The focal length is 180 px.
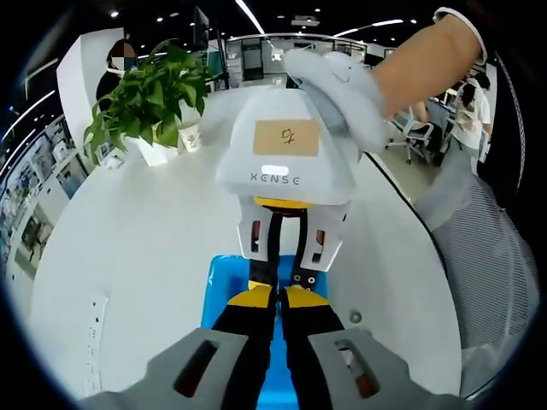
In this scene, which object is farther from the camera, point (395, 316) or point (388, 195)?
point (388, 195)

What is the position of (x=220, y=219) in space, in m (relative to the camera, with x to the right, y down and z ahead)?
(-0.094, 0.022, 0.295)

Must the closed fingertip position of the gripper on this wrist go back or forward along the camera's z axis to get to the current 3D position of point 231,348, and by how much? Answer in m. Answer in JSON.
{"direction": "back", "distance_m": 0.069}

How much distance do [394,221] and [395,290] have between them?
131 millimetres

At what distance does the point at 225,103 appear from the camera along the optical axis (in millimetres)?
881

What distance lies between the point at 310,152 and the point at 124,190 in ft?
1.78

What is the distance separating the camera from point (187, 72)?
12.17 inches

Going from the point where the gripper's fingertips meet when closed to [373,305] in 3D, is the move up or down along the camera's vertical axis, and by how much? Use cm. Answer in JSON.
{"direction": "down", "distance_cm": 6.9}

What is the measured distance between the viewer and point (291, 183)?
0.07 meters

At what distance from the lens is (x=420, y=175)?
61.98 inches

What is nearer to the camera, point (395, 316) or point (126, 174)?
point (395, 316)

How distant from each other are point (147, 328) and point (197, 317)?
0.283 feet

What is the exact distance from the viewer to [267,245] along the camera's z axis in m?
0.14

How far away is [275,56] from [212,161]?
5582 mm

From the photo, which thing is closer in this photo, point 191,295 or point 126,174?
point 191,295

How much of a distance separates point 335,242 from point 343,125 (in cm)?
9.0

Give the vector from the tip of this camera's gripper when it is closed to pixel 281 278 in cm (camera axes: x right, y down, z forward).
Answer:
(0.3, 3.3, 9.9)

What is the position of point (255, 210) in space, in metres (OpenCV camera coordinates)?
(-0.017, 0.003, 0.143)

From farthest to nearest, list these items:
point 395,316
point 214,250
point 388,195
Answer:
point 388,195, point 214,250, point 395,316

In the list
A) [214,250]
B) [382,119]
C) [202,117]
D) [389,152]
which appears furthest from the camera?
[389,152]

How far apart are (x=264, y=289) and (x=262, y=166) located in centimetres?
8.1

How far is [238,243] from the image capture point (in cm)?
26.1

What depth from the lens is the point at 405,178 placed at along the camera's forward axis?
1.54 metres

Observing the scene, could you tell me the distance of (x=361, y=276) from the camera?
0.21 metres

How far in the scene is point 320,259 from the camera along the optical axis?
0.441ft

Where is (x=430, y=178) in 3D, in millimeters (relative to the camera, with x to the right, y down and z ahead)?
(1826, -334, 1548)

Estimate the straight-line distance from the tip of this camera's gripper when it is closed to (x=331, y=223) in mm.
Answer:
60
